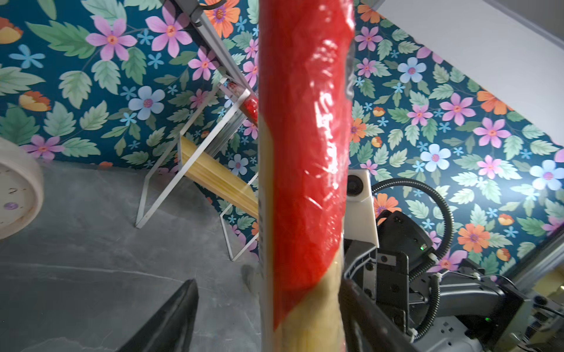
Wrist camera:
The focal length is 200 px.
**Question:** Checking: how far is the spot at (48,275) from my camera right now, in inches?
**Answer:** 10.2 in from the camera.

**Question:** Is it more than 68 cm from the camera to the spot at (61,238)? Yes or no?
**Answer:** no

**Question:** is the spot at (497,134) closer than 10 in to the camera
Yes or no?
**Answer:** no

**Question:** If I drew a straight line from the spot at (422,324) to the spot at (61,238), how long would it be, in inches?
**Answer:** Close to 20.6 in.

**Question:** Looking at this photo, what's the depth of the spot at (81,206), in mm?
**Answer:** Its depth is about 365 mm.

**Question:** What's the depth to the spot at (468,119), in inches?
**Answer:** It's about 25.4 in away.

